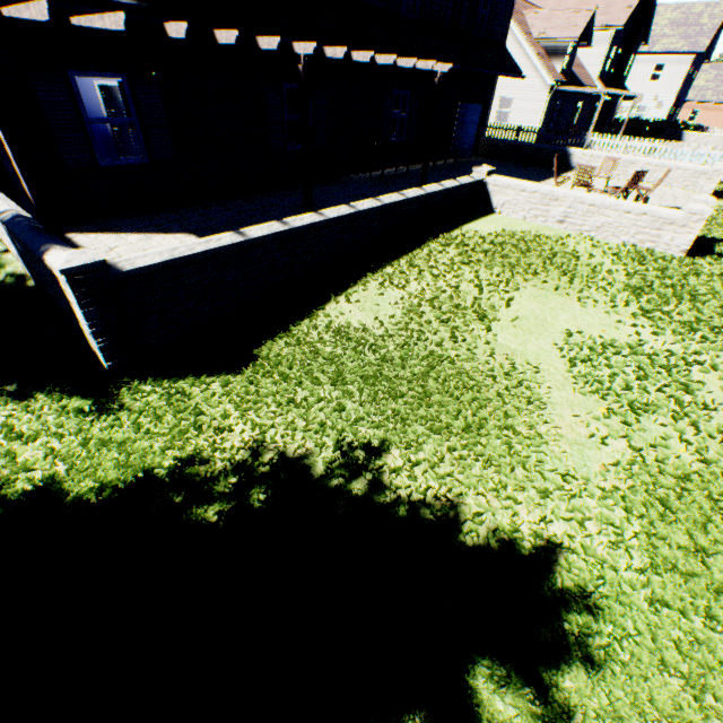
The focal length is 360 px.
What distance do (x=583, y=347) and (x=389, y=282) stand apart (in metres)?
3.31

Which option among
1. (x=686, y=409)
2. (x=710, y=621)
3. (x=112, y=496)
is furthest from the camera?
(x=686, y=409)

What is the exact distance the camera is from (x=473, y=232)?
8867 mm

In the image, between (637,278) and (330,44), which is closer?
(637,278)

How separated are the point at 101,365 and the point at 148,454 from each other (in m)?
1.83

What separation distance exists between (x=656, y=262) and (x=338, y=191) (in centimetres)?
840

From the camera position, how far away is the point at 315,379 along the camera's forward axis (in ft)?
15.9

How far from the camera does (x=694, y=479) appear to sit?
3.61 metres

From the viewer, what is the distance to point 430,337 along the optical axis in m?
5.55

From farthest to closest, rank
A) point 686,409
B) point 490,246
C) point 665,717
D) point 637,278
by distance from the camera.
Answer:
1. point 490,246
2. point 637,278
3. point 686,409
4. point 665,717

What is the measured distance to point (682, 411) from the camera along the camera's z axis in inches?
171

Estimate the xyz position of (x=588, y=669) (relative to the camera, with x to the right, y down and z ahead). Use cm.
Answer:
(164, 224, 262)

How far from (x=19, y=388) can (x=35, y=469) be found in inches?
58.4

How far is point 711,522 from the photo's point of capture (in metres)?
3.34

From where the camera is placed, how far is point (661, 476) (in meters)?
3.68

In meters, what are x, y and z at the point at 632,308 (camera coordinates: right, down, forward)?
(4.63, -0.90, 6.18)

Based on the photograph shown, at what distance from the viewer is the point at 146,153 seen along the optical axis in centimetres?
814

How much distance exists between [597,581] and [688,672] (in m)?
0.69

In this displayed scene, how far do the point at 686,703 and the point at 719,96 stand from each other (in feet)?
250

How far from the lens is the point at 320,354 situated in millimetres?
5238

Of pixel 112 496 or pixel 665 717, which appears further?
pixel 112 496

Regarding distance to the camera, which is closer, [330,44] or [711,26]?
[330,44]

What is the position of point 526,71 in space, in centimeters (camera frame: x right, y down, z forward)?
(1043, -1826, 2278)
